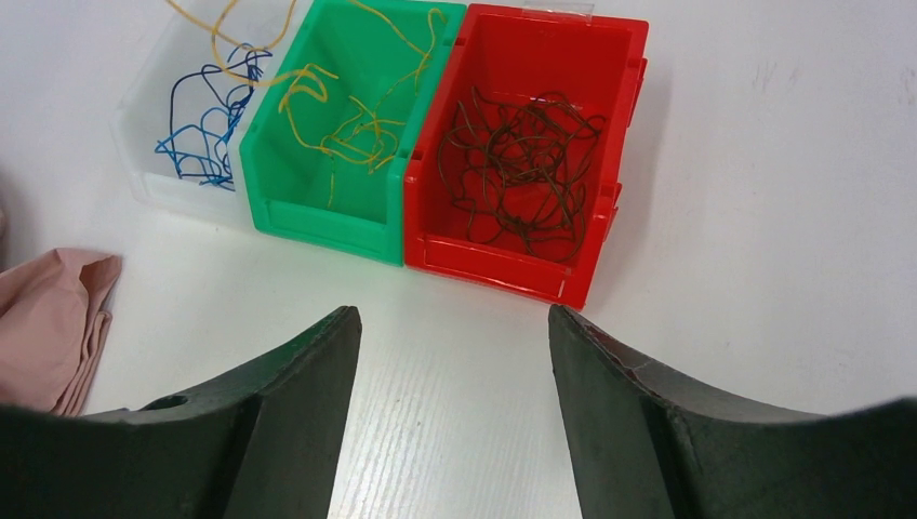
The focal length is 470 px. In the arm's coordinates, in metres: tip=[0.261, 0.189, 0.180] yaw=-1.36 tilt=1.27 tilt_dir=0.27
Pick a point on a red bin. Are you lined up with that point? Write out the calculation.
Red bin: pixel (530, 60)
Where the gripper would land if lowered straight down: (504, 381)
Error right in the picture ≈ 0.032 m
Error up in the picture ≈ 0.217 m
Picture right, in the arm's axes = (cos(yaw), sin(yaw)) = (cos(-1.36), sin(-1.36)) = (0.209, -0.978)
Picture up, in the arm's axes = (-sin(yaw), cos(yaw)) = (0.978, 0.209)
Move = error right * picture right + error up * picture up = 0.032 * (0.209, -0.978) + 0.217 * (0.978, 0.209) = (0.219, 0.014) m
Goal = tip + move = (0.261, 0.189) + (0.219, 0.014) = (0.480, 0.203) m
Length of the move = sqrt(0.219^2 + 0.014^2) = 0.219 m
Lined up (within 0.02 m)? 0.219 >= 0.02, so no
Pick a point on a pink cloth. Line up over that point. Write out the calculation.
Pink cloth: pixel (55, 289)
Where the gripper would land if lowered straight down: (504, 381)
Error right in the picture ≈ -0.366 m
Error up in the picture ≈ 0.080 m
Picture right, in the arm's axes = (cos(yaw), sin(yaw)) = (cos(-1.36), sin(-1.36)) = (0.209, -0.978)
Picture up, in the arm's axes = (-sin(yaw), cos(yaw)) = (0.978, 0.209)
Move = error right * picture right + error up * picture up = -0.366 * (0.209, -0.978) + 0.080 * (0.978, 0.209) = (0.002, 0.375) m
Goal = tip + move = (0.261, 0.189) + (0.002, 0.375) = (0.263, 0.564) m
Length of the move = sqrt(0.002^2 + 0.375^2) = 0.375 m
Lined up already (within 0.02 m)? 0.375 >= 0.02, so no
